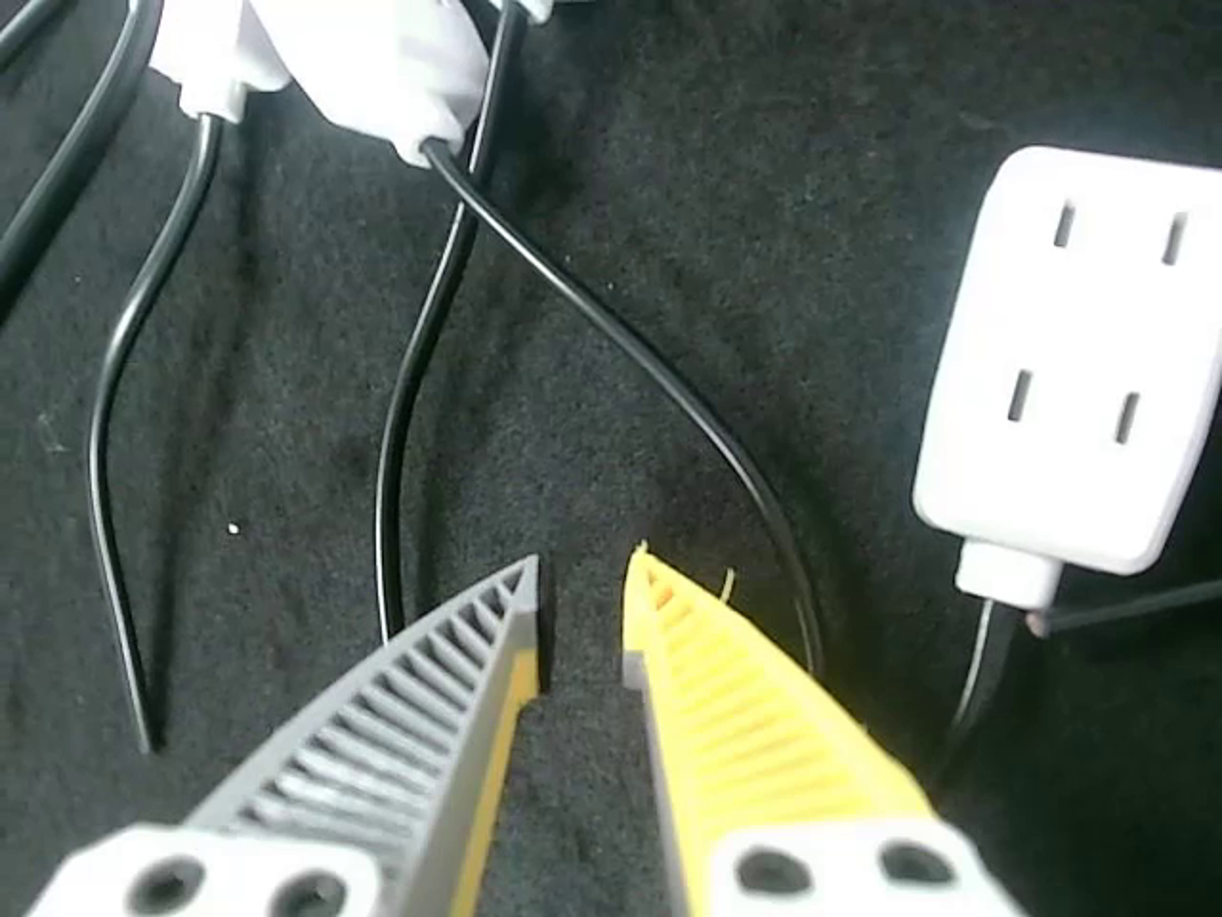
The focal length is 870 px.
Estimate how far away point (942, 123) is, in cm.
13.1
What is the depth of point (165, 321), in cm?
18.0
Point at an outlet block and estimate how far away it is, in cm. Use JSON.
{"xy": [1079, 365], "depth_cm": 10.5}
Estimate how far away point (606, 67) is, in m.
0.148
